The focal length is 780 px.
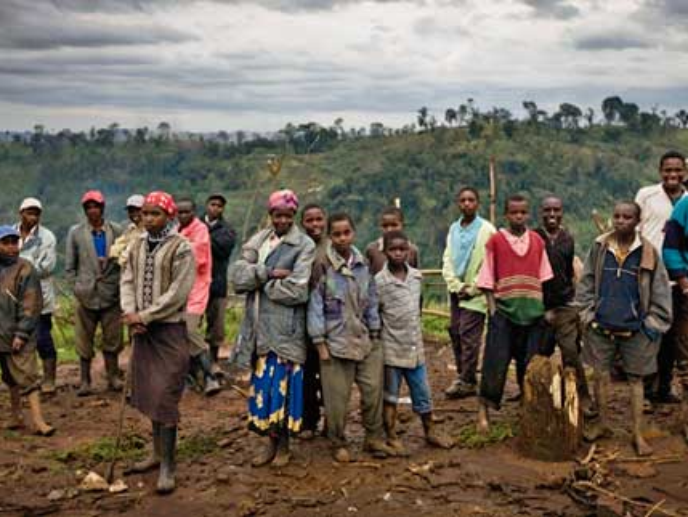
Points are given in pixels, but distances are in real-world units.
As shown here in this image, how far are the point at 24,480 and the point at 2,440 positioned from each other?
0.96 m

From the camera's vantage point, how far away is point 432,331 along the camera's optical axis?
1094 cm

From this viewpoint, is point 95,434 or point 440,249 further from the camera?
point 440,249

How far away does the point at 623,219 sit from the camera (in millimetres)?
5076

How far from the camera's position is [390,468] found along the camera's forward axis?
5226 mm

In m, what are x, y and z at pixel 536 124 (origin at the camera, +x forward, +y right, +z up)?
(55.48, 13.89, 9.68)

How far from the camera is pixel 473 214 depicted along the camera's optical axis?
6601 mm

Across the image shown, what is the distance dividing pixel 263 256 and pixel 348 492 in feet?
5.26

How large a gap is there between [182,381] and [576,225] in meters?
37.9

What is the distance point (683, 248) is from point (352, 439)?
9.16 ft

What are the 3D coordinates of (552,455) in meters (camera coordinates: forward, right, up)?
(5.19, 1.41, -1.33)

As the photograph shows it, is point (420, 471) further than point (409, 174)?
No

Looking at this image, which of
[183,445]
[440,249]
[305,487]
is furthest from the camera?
[440,249]

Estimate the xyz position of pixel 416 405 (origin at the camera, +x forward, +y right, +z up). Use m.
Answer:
(5.59, 0.52, -1.06)

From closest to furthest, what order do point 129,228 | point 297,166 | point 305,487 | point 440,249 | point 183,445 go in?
point 305,487, point 183,445, point 129,228, point 440,249, point 297,166

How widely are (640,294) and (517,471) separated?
1.45 metres

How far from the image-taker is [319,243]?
210 inches

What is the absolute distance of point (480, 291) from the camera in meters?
5.90

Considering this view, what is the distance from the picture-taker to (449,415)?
21.1 ft

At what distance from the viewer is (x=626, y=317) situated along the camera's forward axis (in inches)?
202

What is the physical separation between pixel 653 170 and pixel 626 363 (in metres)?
48.3

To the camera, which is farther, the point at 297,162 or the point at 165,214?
the point at 297,162

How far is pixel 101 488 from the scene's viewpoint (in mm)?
5070
